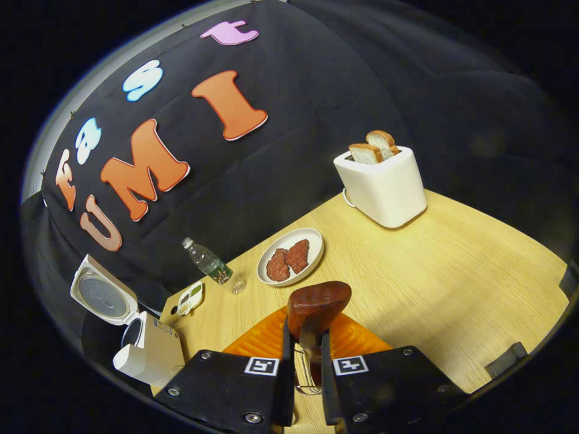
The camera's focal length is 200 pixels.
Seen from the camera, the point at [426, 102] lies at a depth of 16.2 inches.
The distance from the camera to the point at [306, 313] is 3.1 inches.
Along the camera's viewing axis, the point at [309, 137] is 23.5 inches out.
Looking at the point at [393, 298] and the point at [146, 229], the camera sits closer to the point at [393, 298].
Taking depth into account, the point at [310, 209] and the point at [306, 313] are 25.0 inches apart.
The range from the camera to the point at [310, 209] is 27.8 inches.
